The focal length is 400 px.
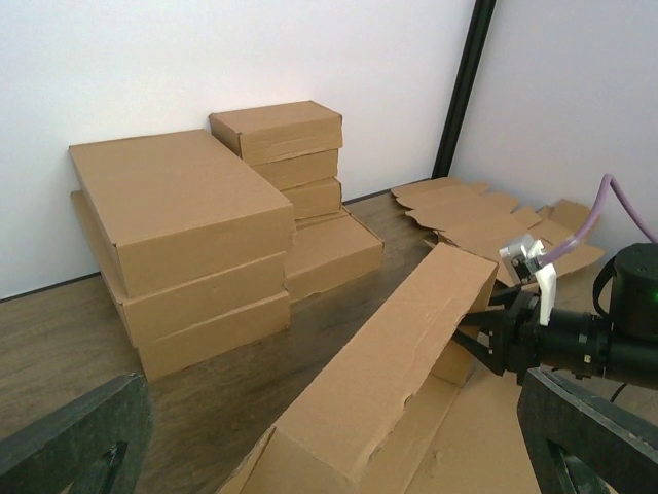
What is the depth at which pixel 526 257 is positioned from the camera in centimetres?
36.7

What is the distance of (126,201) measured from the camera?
41.5 centimetres

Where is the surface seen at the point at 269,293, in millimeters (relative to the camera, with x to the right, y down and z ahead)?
(-77, 53, 492)

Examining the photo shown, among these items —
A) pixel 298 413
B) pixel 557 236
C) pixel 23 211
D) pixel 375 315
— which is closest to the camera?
pixel 298 413

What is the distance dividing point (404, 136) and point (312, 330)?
53.5cm

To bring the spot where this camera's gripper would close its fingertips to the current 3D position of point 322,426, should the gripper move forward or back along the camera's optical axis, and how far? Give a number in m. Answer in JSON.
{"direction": "forward", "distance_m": 0.139}

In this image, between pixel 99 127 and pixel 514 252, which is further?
pixel 99 127

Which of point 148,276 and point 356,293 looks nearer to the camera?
point 148,276

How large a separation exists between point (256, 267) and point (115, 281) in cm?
14.3

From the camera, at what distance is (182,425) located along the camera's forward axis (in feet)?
1.368

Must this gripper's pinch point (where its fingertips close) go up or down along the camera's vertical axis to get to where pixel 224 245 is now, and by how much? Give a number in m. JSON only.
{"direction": "up", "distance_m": 0.040}

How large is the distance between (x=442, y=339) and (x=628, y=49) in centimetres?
67.3

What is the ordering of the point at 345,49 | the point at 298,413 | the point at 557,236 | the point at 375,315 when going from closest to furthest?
1. the point at 298,413
2. the point at 375,315
3. the point at 345,49
4. the point at 557,236

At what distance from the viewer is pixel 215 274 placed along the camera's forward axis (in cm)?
42.7

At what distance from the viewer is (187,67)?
1.830ft

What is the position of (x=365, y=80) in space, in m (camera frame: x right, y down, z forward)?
(0.060, -0.317, 0.750)

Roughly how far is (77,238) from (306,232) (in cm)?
33.6

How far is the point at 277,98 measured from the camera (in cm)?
66.3

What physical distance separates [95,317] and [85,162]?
0.656 ft

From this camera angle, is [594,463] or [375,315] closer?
[594,463]

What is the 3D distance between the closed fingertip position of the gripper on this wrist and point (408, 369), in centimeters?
18.7

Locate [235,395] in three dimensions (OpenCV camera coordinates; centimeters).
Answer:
(-10.9, 16.3, 45.2)

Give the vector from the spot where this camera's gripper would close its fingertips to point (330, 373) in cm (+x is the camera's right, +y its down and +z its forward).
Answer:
(-0.2, 4.7, 17.3)

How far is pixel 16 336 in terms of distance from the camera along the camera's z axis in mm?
491

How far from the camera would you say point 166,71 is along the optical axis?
0.544 m

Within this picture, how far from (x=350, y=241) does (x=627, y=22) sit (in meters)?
0.576

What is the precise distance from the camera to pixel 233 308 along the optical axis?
46.9cm
